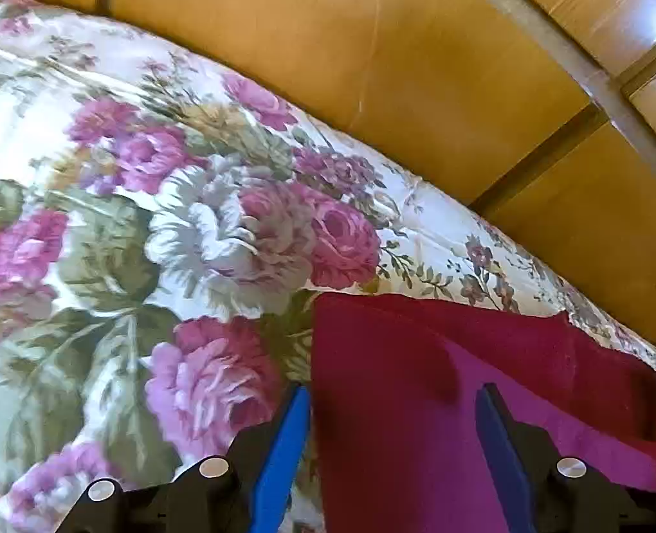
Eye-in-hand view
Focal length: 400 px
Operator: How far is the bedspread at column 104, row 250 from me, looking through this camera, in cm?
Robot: Somewhere near 13.7 centimetres.
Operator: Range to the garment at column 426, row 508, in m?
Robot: Close to 0.111 metres.
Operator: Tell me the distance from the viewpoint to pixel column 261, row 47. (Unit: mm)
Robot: I'd say 261 millimetres.
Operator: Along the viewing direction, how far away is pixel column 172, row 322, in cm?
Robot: 13.7 centimetres, roughly.
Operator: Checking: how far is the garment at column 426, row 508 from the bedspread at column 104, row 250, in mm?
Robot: About 149 millimetres, straight-line.
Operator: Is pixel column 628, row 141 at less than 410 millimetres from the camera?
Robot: Yes
